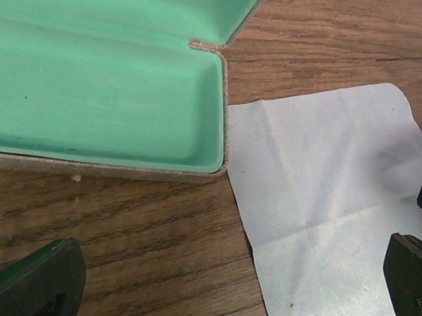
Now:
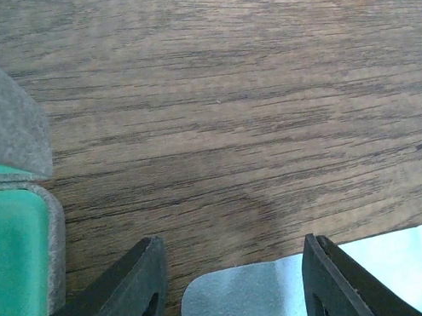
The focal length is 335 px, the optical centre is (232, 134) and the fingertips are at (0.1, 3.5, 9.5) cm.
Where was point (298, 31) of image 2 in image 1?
out of view
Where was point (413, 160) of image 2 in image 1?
[374, 65]
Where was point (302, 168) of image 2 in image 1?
[314, 57]
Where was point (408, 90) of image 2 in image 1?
[372, 30]
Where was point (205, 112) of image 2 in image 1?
[262, 21]
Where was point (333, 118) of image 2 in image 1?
[330, 37]
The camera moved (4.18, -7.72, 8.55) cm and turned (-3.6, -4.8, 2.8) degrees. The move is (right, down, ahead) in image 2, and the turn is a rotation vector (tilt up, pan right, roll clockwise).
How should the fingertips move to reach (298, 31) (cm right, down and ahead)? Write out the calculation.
In image 1: out of view, so can't triangulate
Depth by eye ≈ 13.8 cm
Right of the camera = (x - centre x) × depth / focal length = (298 - 232) × 13.8 / 335 = 2.7 cm
Down from the camera = (y - centre y) × depth / focal length = (31 - 134) × 13.8 / 335 = -4.2 cm
Offset = (right, down, depth) - fingertips = (2.7, -4.2, 13.8) - (0.1, 3.5, 9.5) = (2.6, -7.7, 4.3) cm
Between the fingers? no
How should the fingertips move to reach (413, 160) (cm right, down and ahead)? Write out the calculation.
In image 1: (374, 65)
Lens distortion: small
Corrected for the turn = (374, 65) rotated by (3.6, 4.8, -2.8) degrees = (407, 31)
Disparity in y = 31 - 160 = -129 px
Pixels from centre = 31 - 134 = -103 px
Depth = (focal length × move down - pixels from centre × move ahead) / disparity = (335 × (-7.72) - (-103) × 8.55) / (-129) = (-2586.2 - (-880.65)) / (-129) = -1705.55 / (-129) = 13.2 cm
Right of the camera = (x - centre x) × depth / focal length = (413 - 232) × 13.2 / 335 = 7.1 cm
Down from the camera = (y - centre y) × depth / focal length = (160 - 134) × 13.2 / 335 = 1.0 cm
Offset = (right, down, depth) - fingertips = (7.1, 1.0, 13.2) - (0.1, 3.5, 9.5) = (7.0, -2.5, 3.7) cm
Between the fingers? no
